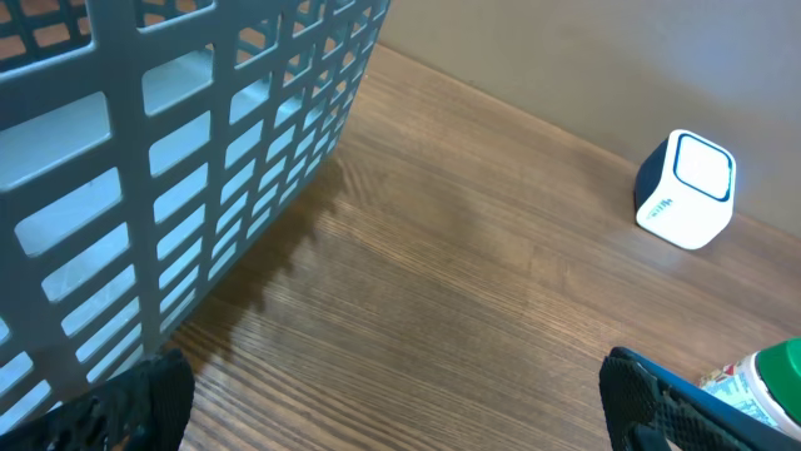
tcp to the basket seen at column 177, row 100 along the approach axis, how far
Use a full sentence.
The remaining forward travel before the fingers are even with the basket is 45 millimeters.

left/right distance from the fingertips to the basket
Use a full sentence.
Relative to the jaws, the side-to-side position of the basket is 62 millimeters left.

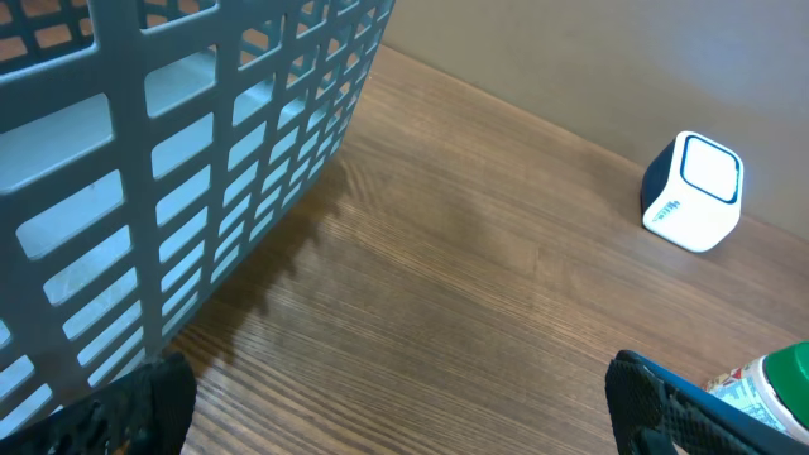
tcp to the basket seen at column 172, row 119 along the approach axis, how far
Use a full sentence.
The remaining forward travel before the fingers are even with the basket is 43 millimeters.

left/right distance from the fingertips to the basket
Use a full sentence.
Relative to the jaws, the side-to-side position of the basket is 64 millimeters left.

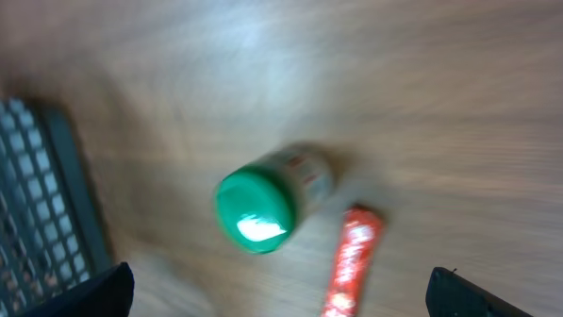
tcp to the red-and-white packet along the approach axis, how far
Use a full sentence.
The remaining forward travel before the fingers are even with the red-and-white packet is 149 millimeters.

left/right distance from the fingertips to the red-and-white packet
Use a full sentence.
Relative to the jaws, the side-to-side position of the red-and-white packet is 71 millimeters right.

